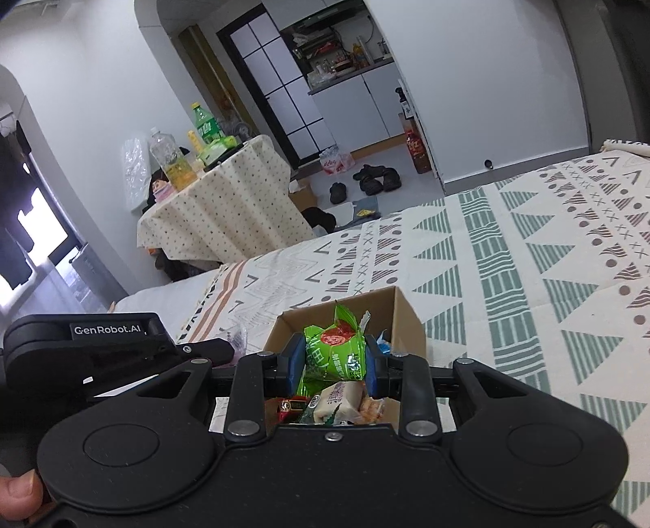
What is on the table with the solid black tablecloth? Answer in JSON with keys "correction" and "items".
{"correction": "The tablecloth is cream with a small pattern, not solid black", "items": "bottles and other small items"}
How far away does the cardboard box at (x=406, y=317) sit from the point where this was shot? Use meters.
0.276m.
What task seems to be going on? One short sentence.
The gripper seems to be picking snack packs from, or placing them into, an open cardboard box on a bed.
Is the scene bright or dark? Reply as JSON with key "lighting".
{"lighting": "bright"}
